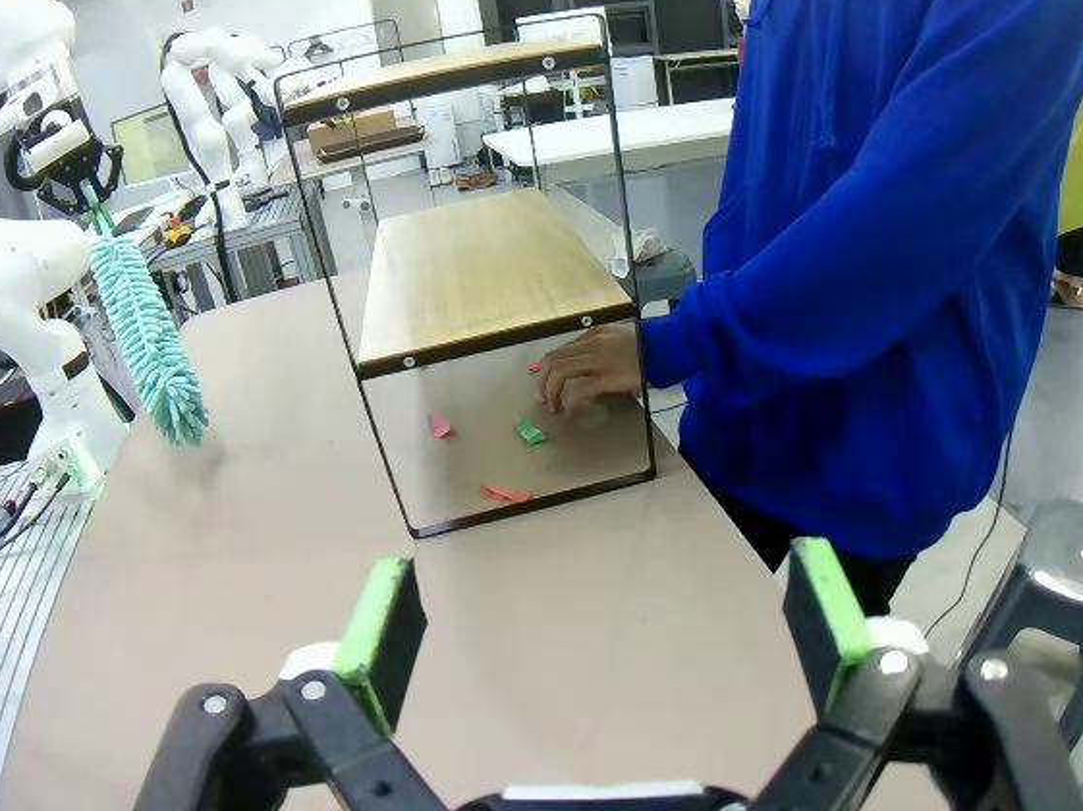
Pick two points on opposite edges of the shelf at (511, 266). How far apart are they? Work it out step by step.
Physical size ≈ 19.9 cm
Edge pixels: (366, 301), (590, 248)
Apparent size = √((590 − 366)² + (301 − 248)²) = 230 px
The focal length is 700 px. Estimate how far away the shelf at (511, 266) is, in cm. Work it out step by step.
Depth = focal length × physical size ÷ apparent size = 700 × 19.9 ÷ 230 = 60.6 cm
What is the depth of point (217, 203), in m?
2.053
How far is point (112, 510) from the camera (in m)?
0.617
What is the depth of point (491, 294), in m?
0.543
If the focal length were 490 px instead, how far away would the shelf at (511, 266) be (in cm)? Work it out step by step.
Depth = focal length × physical size ÷ apparent size = 490 × 19.9 ÷ 230 = 42.4 cm
